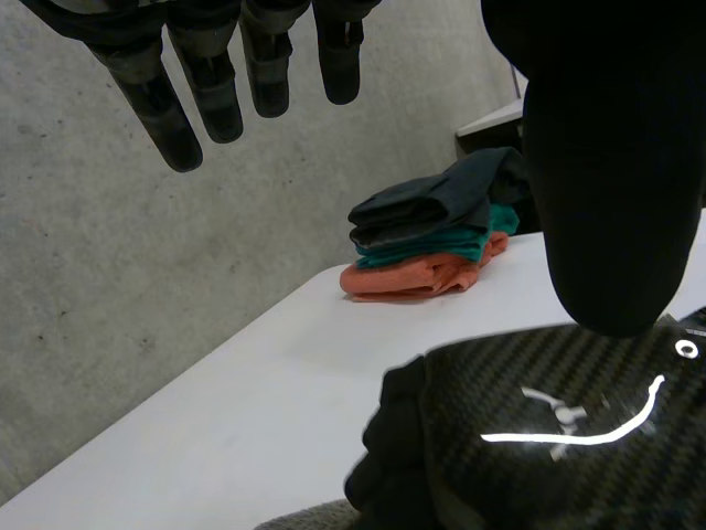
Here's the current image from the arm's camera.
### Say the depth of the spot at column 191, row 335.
0.712 meters.

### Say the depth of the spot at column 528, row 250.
0.655 meters.

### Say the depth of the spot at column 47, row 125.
0.576 meters.

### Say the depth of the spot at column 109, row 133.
0.640 meters.

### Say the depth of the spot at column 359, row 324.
0.615 meters.

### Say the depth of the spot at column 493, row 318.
0.497 meters.

